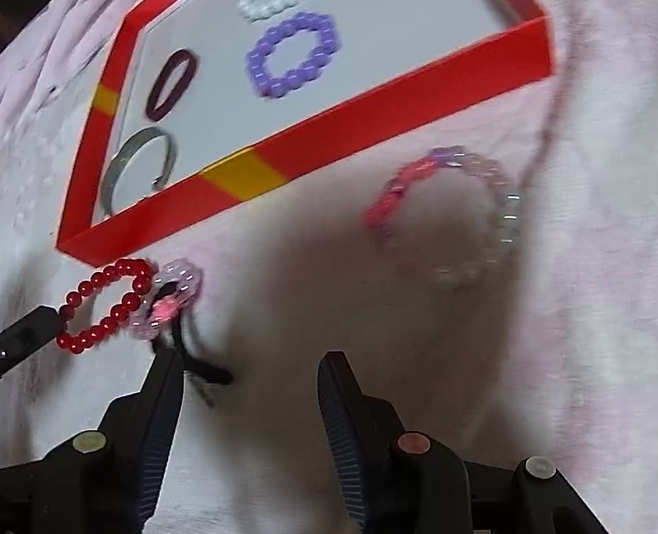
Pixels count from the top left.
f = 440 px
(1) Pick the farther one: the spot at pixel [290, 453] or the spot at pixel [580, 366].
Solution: The spot at pixel [290, 453]
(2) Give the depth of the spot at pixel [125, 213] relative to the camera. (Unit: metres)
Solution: ~0.187 m
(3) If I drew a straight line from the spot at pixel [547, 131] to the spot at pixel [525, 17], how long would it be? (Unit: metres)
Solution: ~0.052 m
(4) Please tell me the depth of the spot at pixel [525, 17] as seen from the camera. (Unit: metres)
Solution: ~0.143 m
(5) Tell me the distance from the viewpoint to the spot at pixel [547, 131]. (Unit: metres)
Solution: ~0.138 m
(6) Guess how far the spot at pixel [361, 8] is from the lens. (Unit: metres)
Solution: ~0.203 m
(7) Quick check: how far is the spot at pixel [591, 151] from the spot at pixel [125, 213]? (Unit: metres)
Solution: ~0.198 m
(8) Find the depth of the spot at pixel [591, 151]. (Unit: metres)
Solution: ~0.126 m
